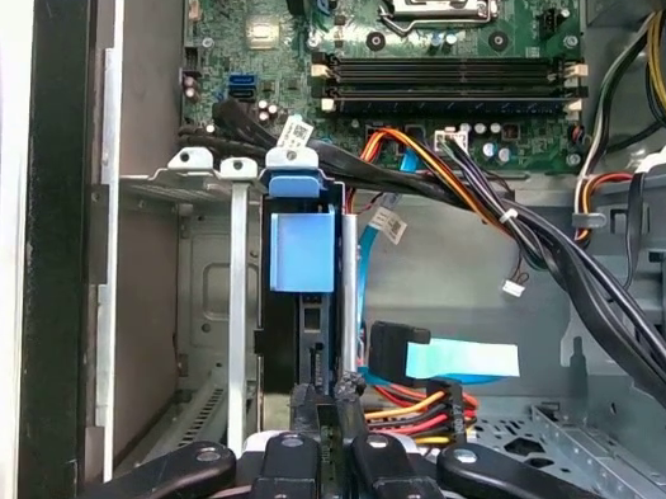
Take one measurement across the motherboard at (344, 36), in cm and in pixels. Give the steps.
True span ≈ 24.2 cm
Endpoints: (185, 36), (580, 36)
Span in the image = 580 - 185 = 395 px
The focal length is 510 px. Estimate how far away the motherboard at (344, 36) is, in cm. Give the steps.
Distance = focal length · true span / span in the image = 510 · 24.2 / 395 = 31.2 cm
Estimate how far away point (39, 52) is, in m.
0.156
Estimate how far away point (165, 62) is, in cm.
27.6
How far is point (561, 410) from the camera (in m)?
0.306
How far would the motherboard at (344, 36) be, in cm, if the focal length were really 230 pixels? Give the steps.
Distance = focal length · true span / span in the image = 230 · 24.2 / 395 = 14.1 cm
